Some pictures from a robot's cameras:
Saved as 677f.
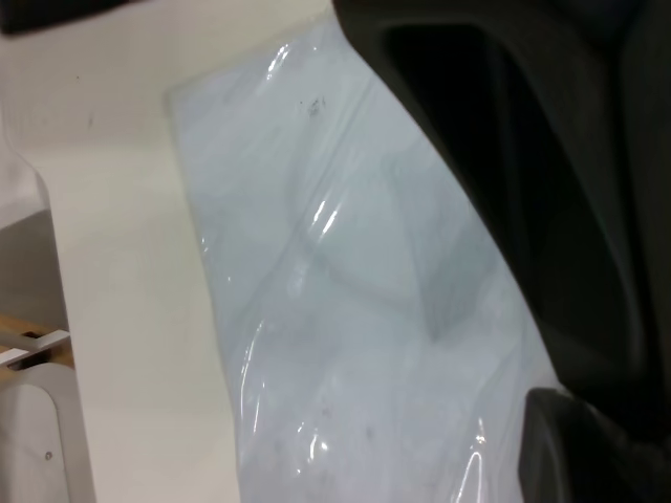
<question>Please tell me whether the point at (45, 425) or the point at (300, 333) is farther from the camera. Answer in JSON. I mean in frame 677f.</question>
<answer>{"answer": "point at (45, 425)"}</answer>
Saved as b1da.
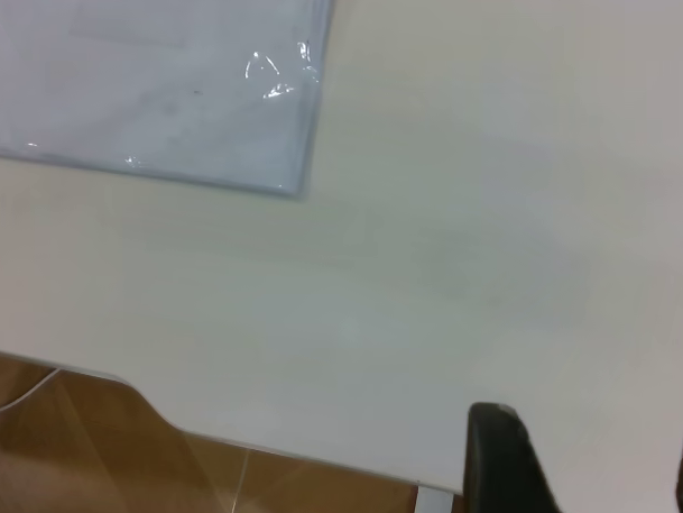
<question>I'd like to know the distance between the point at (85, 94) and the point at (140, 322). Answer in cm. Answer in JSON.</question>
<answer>{"answer_cm": 19.1}</answer>
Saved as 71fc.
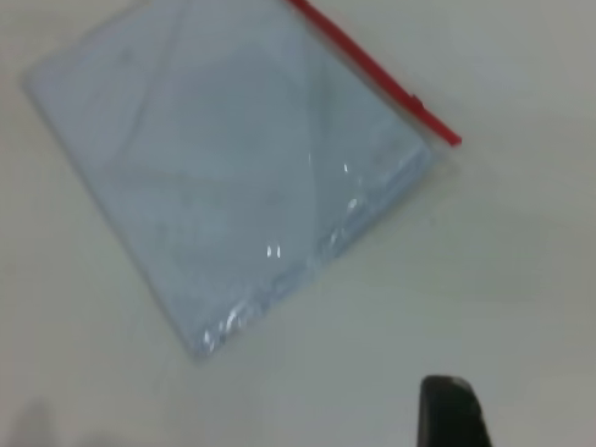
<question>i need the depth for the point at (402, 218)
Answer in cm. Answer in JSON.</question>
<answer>{"answer_cm": 51.2}</answer>
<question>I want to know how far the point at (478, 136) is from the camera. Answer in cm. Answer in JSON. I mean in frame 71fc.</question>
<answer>{"answer_cm": 52.8}</answer>
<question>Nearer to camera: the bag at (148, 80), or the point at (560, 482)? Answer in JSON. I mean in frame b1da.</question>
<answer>{"answer": "point at (560, 482)"}</answer>
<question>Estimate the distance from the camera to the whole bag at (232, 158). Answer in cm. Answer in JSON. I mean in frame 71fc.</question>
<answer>{"answer_cm": 56.4}</answer>
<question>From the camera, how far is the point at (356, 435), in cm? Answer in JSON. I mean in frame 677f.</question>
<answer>{"answer_cm": 28.8}</answer>
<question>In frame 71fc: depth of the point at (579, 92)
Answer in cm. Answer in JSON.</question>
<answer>{"answer_cm": 52.9}</answer>
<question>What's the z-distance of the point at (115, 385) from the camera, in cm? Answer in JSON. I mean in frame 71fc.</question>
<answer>{"answer_cm": 50.7}</answer>
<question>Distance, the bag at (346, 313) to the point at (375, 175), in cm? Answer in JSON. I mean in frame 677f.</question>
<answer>{"answer_cm": 7.1}</answer>
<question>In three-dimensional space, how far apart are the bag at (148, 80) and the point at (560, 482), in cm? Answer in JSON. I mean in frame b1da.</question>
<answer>{"answer_cm": 41.3}</answer>
